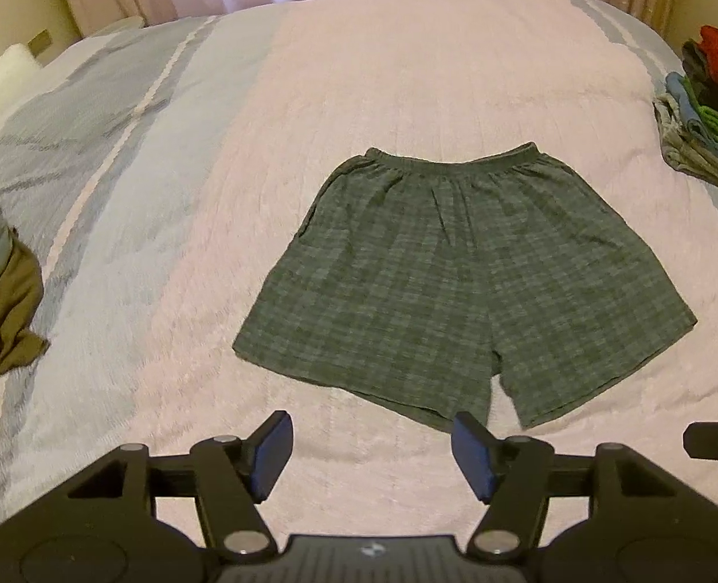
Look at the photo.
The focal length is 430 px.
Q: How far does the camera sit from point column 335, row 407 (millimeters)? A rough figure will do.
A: 397
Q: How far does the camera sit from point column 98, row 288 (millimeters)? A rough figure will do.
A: 520
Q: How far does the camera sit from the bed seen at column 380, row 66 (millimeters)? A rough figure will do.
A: 749
